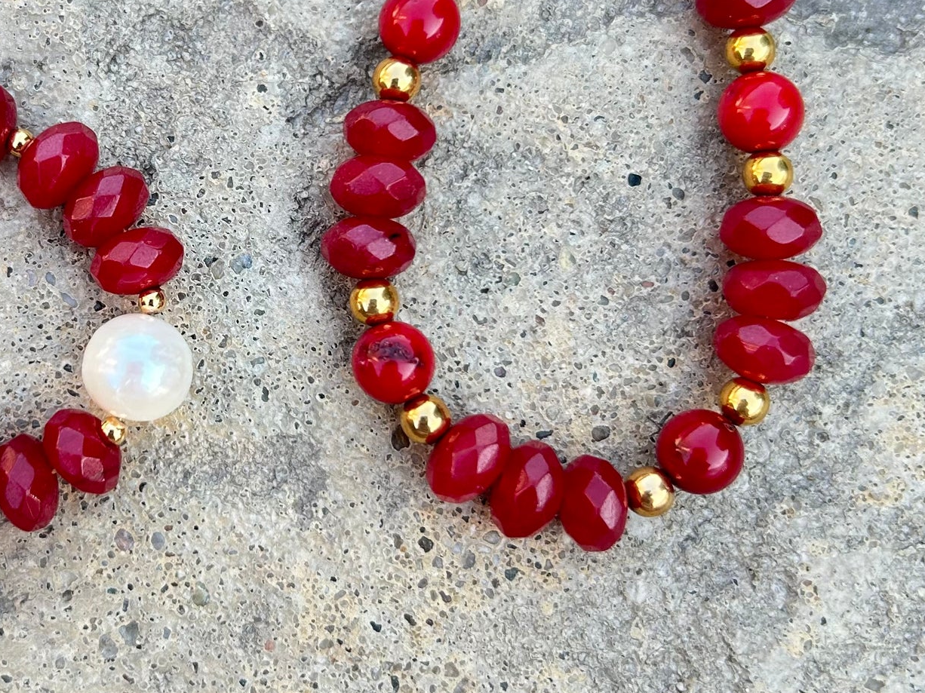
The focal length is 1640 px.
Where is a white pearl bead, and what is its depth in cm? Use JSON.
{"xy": [137, 368], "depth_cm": 15.3}
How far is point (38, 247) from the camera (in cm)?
16.2
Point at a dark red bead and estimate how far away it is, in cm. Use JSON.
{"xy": [770, 227], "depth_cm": 15.7}
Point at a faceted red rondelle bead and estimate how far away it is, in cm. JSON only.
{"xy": [527, 490], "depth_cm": 15.4}
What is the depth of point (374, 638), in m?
0.15
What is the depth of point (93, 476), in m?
0.15
